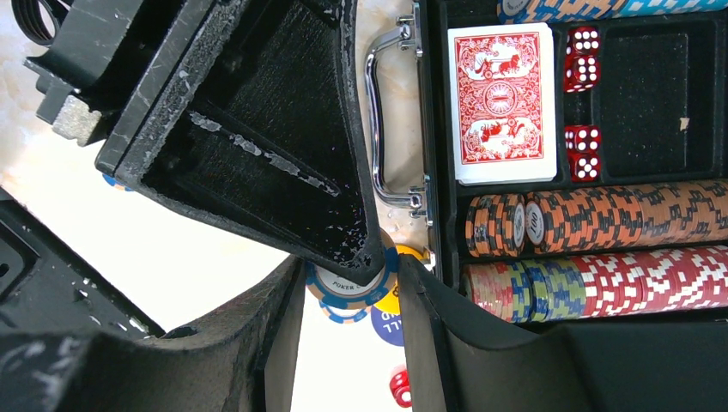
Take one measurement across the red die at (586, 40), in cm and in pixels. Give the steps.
Real span ≈ 2.0 cm
Opposite edges: (567, 43), (600, 39)
Span in pixels = √((600 − 567)² + (43 − 39)²) = 33 px
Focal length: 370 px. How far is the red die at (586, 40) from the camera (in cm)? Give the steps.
Depth = focal length × real span ÷ span in pixels = 370 × 2.0 ÷ 33 = 22.4 cm
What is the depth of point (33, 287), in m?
0.265
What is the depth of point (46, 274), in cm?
26.5
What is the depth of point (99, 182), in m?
0.261
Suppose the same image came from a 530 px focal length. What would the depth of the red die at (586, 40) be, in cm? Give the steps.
Depth = focal length × real span ÷ span in pixels = 530 × 2.0 ÷ 33 = 32.1 cm
